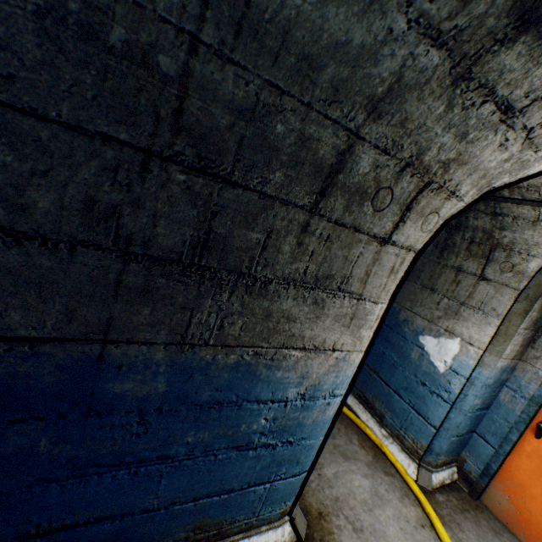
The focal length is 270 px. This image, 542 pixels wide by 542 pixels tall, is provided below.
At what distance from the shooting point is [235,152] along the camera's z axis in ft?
2.95

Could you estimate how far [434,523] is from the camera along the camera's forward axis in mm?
2488

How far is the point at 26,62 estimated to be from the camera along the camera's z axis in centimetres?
63

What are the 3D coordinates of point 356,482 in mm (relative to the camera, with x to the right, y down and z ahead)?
(852, 2094, 2686)

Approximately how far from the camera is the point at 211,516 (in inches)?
63.2

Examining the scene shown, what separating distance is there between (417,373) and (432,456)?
0.83 m

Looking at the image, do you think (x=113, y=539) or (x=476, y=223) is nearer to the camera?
(x=113, y=539)

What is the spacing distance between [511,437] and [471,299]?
1473 mm

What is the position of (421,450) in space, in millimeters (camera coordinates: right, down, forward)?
(1661, 1979, 2994)

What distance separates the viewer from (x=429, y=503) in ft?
8.98

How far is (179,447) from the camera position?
131cm

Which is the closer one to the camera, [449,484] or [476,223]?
[476,223]

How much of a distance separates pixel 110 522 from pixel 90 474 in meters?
0.37

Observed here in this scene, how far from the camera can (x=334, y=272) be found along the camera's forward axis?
1325 millimetres

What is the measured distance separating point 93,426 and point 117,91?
3.90 feet

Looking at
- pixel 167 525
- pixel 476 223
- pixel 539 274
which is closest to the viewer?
pixel 167 525

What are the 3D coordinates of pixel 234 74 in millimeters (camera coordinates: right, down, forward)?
(-105, -560, 774)

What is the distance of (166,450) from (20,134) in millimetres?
1341

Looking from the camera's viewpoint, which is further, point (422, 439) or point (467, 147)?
point (422, 439)

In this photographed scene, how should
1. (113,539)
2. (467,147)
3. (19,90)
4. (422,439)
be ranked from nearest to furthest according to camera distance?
1. (19,90)
2. (467,147)
3. (113,539)
4. (422,439)

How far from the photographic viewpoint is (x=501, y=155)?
1195 mm

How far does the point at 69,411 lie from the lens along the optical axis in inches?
40.0

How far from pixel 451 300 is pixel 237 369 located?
2.76 metres
